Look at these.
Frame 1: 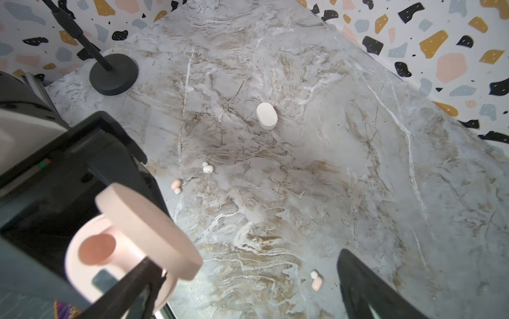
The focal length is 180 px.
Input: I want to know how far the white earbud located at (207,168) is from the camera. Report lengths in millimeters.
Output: 375
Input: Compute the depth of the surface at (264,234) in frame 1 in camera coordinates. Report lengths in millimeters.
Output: 348
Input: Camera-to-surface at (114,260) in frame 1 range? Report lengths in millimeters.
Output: 96
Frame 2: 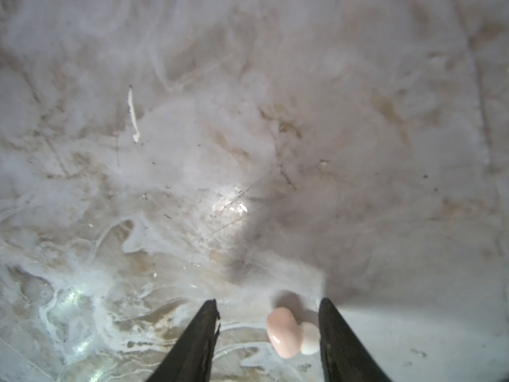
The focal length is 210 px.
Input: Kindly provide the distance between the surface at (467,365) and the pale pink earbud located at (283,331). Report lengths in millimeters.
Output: 85
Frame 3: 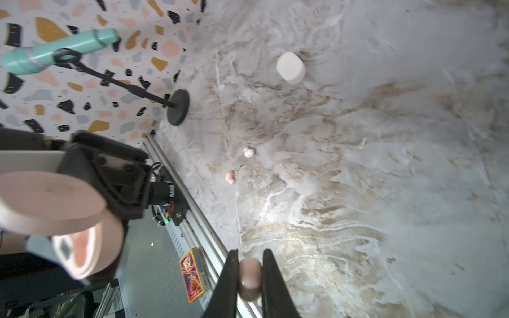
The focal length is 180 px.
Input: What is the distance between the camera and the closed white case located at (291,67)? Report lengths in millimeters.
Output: 324
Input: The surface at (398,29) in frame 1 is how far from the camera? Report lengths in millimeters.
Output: 431
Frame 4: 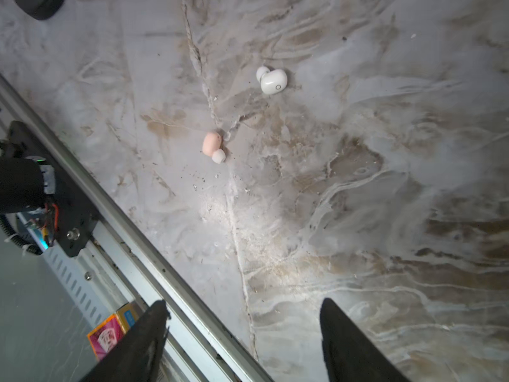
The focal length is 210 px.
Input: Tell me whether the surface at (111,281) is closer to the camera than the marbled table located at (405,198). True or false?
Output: false
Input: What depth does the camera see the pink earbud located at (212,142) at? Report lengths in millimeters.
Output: 188
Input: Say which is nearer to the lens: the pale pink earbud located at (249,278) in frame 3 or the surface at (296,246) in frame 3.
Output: pale pink earbud located at (249,278) in frame 3
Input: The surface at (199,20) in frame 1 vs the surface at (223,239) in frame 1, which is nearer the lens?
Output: surface at (223,239) in frame 1
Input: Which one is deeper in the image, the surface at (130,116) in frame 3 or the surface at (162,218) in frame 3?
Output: surface at (130,116) in frame 3
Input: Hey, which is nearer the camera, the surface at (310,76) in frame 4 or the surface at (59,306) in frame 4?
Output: surface at (310,76) in frame 4
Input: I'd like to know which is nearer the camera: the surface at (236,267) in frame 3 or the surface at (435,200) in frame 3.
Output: surface at (236,267) in frame 3
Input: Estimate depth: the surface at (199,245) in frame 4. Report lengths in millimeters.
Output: 209
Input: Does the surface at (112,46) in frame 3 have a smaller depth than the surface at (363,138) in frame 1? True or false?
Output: false
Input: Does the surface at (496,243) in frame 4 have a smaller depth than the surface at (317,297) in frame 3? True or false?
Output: true
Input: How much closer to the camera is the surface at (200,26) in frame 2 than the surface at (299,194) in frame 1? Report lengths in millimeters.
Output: 304
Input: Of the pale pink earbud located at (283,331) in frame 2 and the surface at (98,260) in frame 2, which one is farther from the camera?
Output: surface at (98,260) in frame 2
